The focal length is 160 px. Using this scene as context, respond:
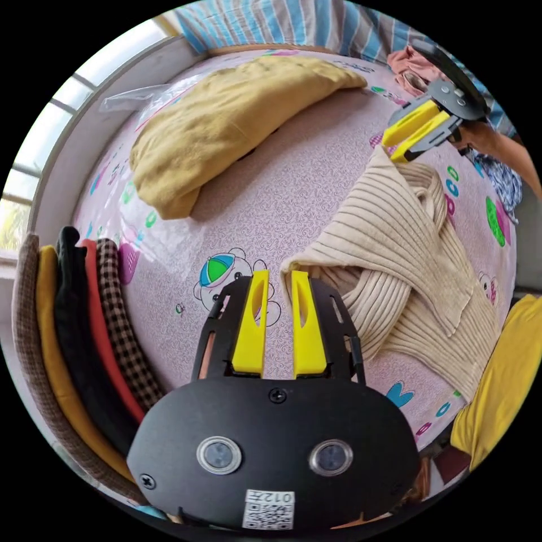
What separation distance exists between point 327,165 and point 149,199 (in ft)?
1.041

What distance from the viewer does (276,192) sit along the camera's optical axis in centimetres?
23.9

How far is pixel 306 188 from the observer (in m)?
0.229

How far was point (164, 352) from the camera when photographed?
26.5 centimetres

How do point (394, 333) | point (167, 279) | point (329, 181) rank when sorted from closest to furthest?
1. point (394, 333)
2. point (329, 181)
3. point (167, 279)

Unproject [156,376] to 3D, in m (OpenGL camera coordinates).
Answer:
(-0.276, -0.239, -0.268)

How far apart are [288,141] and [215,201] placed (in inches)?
7.13

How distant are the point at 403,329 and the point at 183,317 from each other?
0.368m

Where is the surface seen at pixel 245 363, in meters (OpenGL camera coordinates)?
(-0.012, -0.039, -0.063)

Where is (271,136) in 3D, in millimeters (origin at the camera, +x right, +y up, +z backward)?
(-4, 281, -249)

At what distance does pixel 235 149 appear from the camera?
21.5 cm

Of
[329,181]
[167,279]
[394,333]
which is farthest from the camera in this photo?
[167,279]

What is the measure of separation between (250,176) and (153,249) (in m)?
0.255

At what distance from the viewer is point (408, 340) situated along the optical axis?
17.8 centimetres

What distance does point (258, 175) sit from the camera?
24.8cm

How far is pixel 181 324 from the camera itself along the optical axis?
261 millimetres

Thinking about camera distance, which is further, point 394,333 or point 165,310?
point 165,310

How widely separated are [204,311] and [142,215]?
0.311 metres

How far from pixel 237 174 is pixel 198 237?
0.136 meters

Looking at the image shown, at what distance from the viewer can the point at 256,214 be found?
24.3 cm

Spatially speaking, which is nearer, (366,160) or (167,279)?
(366,160)

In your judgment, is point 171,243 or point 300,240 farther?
point 171,243

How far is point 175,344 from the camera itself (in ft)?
0.858
